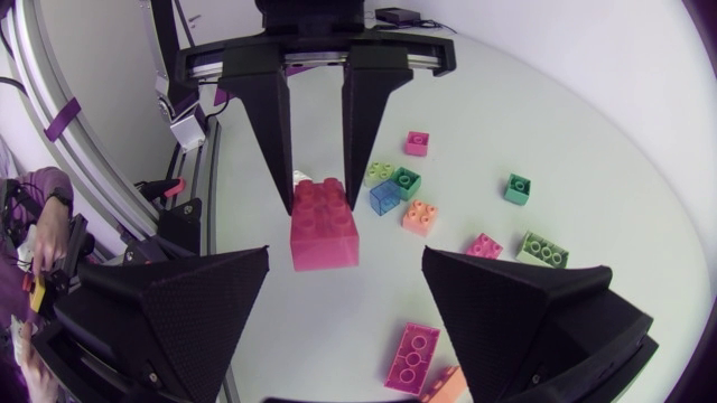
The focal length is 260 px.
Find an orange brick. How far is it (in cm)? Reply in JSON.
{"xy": [421, 214], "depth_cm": 27.8}
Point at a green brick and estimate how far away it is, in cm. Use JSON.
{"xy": [539, 252], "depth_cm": 21.7}
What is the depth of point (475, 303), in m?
0.064
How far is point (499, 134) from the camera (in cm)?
37.4
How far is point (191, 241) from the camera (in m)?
0.252
